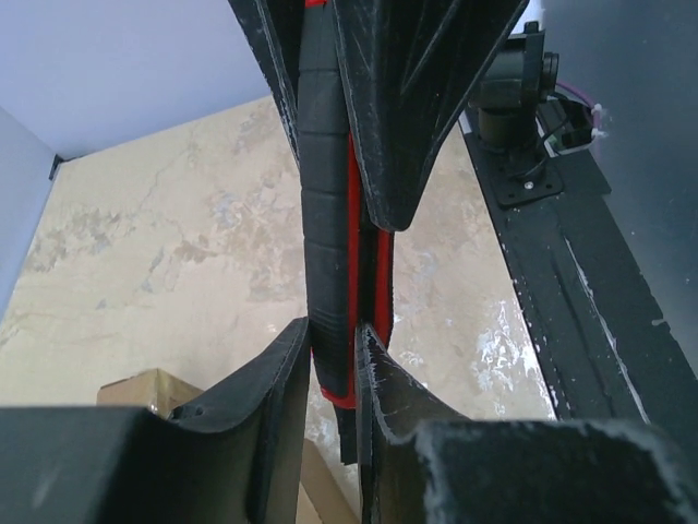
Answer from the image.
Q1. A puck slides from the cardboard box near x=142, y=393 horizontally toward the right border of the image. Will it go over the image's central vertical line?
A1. yes

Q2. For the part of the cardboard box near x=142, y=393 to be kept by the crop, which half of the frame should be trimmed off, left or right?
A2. right

